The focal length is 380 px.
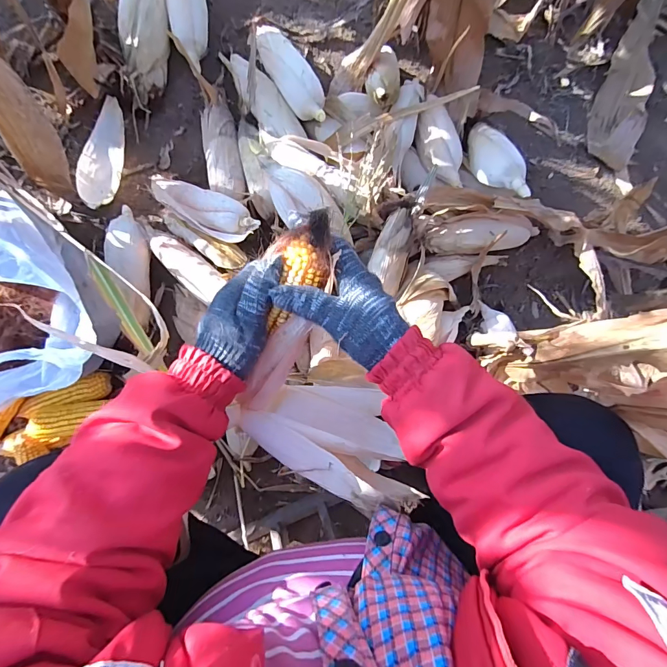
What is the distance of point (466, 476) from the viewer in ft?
1.00

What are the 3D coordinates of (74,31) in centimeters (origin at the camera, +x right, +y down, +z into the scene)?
(-41.4, -48.4, 61.0)

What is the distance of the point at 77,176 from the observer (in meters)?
0.70

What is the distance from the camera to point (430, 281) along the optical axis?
66.3cm

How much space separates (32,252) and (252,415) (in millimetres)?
384

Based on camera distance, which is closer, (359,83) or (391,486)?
(391,486)

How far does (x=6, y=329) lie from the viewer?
50.8 centimetres

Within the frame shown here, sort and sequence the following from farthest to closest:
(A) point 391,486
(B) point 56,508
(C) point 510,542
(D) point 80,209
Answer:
(D) point 80,209, (A) point 391,486, (C) point 510,542, (B) point 56,508

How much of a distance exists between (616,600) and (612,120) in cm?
98.5

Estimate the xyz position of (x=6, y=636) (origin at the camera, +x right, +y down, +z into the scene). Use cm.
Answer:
(-17.6, 16.2, 20.4)

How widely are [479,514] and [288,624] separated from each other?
0.16m

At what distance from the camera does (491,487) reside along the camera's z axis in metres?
0.29

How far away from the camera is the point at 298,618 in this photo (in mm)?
265

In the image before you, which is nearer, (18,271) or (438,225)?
(18,271)

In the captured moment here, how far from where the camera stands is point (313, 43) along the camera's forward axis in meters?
0.79

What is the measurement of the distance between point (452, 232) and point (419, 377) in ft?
1.45

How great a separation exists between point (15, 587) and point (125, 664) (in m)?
0.09

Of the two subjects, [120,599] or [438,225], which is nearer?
[120,599]

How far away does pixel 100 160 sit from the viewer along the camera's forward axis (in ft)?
2.38

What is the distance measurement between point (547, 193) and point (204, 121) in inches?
27.63

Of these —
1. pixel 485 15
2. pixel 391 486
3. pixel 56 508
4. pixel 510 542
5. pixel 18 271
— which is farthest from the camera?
pixel 485 15

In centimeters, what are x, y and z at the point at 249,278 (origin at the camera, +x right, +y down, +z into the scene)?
(-7.3, -4.8, 33.3)

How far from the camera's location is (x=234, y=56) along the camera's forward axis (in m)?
0.71
